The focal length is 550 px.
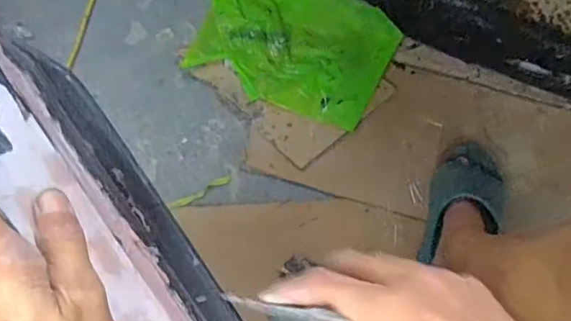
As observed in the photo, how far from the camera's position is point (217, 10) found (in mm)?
1072

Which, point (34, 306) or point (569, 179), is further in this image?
point (569, 179)

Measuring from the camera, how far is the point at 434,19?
3.691 ft

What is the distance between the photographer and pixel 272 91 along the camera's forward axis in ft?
3.19

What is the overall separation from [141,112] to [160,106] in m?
0.04

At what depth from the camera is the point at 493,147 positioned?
94.6 centimetres

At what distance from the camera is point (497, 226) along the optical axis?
0.80 metres

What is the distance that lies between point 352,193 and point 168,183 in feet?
0.97

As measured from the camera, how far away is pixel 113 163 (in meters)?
0.33

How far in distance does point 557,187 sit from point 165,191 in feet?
2.16

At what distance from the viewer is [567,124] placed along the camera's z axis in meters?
0.99

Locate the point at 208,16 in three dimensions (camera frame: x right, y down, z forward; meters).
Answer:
(-0.150, -0.280, 1.069)

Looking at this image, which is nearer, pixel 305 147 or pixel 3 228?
pixel 3 228

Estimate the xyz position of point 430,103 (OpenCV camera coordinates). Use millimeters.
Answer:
(266, -105, 1007)

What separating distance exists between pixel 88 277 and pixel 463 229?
2.035 feet

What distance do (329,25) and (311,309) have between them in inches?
33.78

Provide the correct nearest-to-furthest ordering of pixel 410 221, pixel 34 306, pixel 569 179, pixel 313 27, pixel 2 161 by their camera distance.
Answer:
pixel 34 306, pixel 2 161, pixel 410 221, pixel 569 179, pixel 313 27

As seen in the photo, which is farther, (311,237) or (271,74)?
(271,74)

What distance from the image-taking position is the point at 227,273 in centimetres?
82.4

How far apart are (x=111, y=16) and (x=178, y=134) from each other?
12.17 inches

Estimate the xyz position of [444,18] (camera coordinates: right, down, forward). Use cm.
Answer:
(32.4, -29.1, 112.4)

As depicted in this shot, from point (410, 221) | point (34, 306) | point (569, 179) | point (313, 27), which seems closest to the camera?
point (34, 306)

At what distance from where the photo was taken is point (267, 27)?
1038 millimetres
